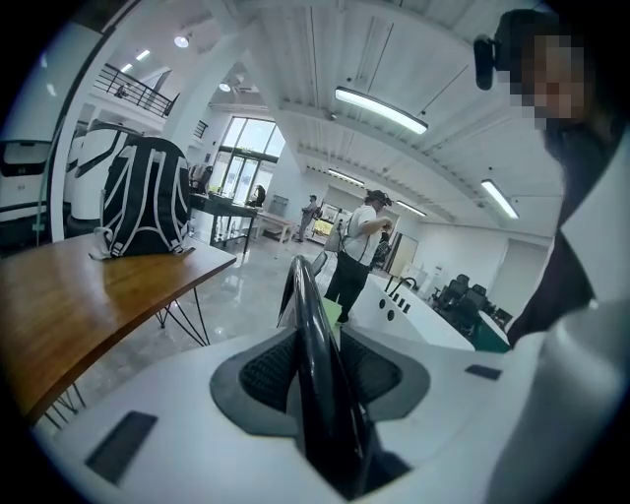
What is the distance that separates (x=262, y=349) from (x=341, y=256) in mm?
1516

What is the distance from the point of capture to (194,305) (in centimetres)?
107.5

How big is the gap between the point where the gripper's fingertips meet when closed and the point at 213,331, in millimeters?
1312

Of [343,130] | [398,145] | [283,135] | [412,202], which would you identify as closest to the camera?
[398,145]

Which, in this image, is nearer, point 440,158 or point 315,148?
point 440,158

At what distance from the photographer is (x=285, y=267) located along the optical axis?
2.721m

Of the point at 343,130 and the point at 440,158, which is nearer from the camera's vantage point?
the point at 440,158

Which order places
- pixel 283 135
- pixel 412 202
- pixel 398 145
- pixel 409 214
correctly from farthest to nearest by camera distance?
pixel 409 214 > pixel 412 202 > pixel 283 135 > pixel 398 145

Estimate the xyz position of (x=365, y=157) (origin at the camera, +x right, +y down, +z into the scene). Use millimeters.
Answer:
(1187, -2371, 3241)

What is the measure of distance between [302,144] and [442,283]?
571.7cm

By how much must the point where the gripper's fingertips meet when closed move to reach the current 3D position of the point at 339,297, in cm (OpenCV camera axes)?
(24.6, 47.9, 161.6)

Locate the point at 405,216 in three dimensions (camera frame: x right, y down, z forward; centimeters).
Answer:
(315.2, -134.8, 486.4)

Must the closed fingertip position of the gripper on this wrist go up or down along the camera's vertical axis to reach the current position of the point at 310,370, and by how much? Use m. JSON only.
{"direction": "down", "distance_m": 0.021}

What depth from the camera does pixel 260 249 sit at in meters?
3.096

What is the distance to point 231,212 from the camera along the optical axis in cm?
165.8

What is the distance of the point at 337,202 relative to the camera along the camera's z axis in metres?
4.883

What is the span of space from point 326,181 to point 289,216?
169.0 cm

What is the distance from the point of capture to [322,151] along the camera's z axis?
12.134ft

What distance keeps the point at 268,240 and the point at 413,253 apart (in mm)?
5051

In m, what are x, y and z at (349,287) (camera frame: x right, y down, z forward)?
(0.354, 0.384, 1.601)

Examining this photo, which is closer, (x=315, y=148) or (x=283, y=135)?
(x=283, y=135)

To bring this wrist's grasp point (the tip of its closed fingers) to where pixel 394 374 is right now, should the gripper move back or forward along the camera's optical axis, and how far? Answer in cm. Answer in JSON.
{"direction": "back", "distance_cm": 5.4}

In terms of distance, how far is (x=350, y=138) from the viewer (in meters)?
2.641

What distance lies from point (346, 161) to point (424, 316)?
418.0 centimetres

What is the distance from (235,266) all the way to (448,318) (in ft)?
13.374

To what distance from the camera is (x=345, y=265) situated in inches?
61.08

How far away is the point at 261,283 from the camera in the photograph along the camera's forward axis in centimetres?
191.1
